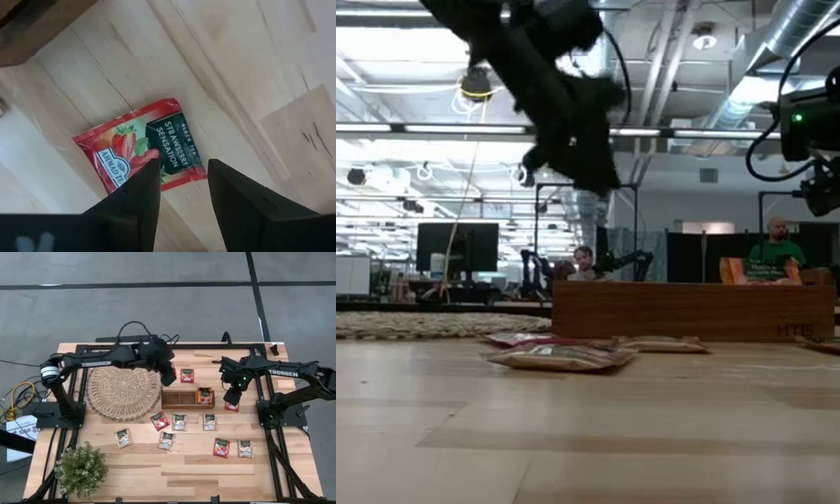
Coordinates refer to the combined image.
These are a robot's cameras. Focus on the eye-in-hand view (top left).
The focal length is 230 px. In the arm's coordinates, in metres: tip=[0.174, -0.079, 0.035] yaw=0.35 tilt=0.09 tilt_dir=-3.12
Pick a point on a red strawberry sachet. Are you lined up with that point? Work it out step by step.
Red strawberry sachet: at (141, 146)
Spot straight below the gripper: (184, 133)
Error right in the picture ≈ -0.029 m
Error up in the picture ≈ -0.009 m
Picture right, in the arm's axes = (cos(yaw), sin(yaw)) = (cos(0.35), sin(0.35)) = (0.939, 0.343)
Picture up, in the arm's axes = (-sin(yaw), cos(yaw)) = (-0.343, 0.939)
Move = error right × picture right + error up × picture up = -0.029 × (0.939, 0.343) + (-0.009) × (-0.343, 0.939) = (-0.024, -0.018) m
New position = tip + move = (0.174, -0.079) + (-0.024, -0.018) = (0.150, -0.097) m
Length of the move = √((-0.024)² + (-0.018)²) = 0.030 m
Lined up (within 0.02 m)? 0.030 ≥ 0.02, so no
